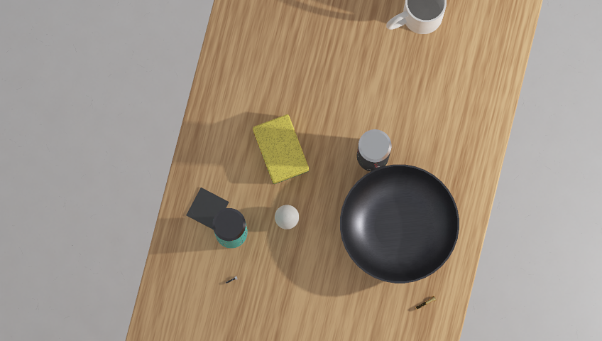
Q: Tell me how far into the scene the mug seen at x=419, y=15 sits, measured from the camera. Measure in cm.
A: 430cm
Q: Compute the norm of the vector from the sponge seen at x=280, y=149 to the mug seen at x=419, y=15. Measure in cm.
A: 32cm
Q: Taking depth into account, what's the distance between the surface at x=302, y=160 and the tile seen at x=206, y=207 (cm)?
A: 18cm
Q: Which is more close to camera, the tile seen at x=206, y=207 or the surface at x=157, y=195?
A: The tile seen at x=206, y=207
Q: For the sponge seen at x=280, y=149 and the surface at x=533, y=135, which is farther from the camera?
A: The surface at x=533, y=135
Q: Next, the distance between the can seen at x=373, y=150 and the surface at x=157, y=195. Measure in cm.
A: 110cm
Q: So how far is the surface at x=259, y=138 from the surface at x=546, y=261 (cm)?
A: 108cm
